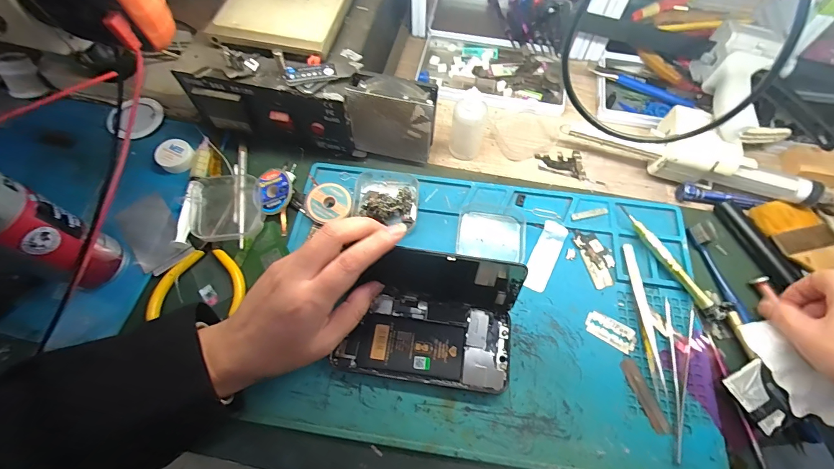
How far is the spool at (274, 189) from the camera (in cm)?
36.9
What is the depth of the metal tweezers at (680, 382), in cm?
30.3
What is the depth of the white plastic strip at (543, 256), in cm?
35.0
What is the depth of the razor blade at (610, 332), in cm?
32.2
